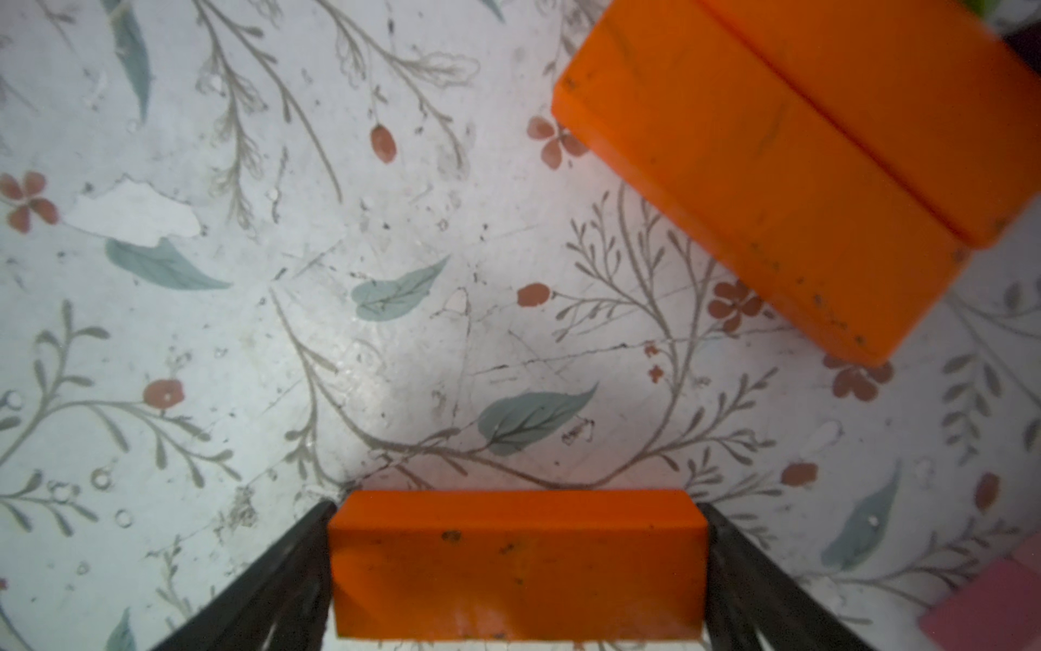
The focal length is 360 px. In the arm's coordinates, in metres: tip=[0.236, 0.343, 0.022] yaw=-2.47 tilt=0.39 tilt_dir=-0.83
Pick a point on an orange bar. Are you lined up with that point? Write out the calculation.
Orange bar: at (518, 563)
Going straight down, the gripper lands at: (518, 526)
Error right in the image ≈ 0.001 m
Error up in the image ≈ -0.001 m
Image right, in the arm's axes = (cos(yaw), sin(yaw)) = (cos(-2.47), sin(-2.47)) = (-0.783, -0.622)
Image up, in the arm's axes = (-sin(yaw), cos(yaw)) = (0.622, -0.783)
Move = error right × image right + error up × image up = 0.001 × (-0.783, -0.622) + (-0.001) × (0.622, -0.783) = (-0.001, 0.000) m
Target = tip + move = (0.236, 0.343) + (-0.001, 0.000) = (0.235, 0.343) m
Distance to move = √((-0.001)² + 0.000²) = 0.001 m
Lined up (within 0.02 m)? 0.001 < 0.02, so yes
